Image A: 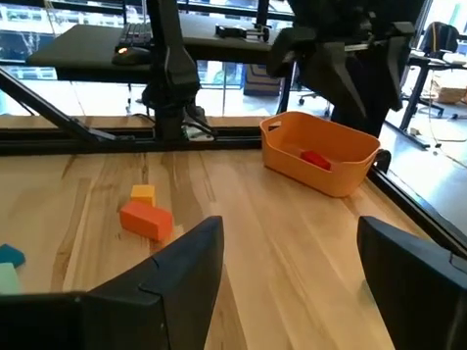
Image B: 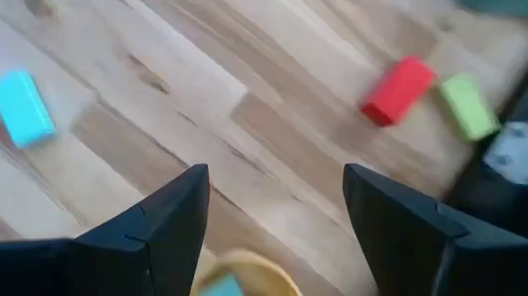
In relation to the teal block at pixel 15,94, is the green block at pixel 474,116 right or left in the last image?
Right.
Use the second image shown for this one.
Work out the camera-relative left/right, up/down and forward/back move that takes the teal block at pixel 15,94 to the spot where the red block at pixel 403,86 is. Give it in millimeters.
Right 334 mm, up 7 mm and forward 5 mm.
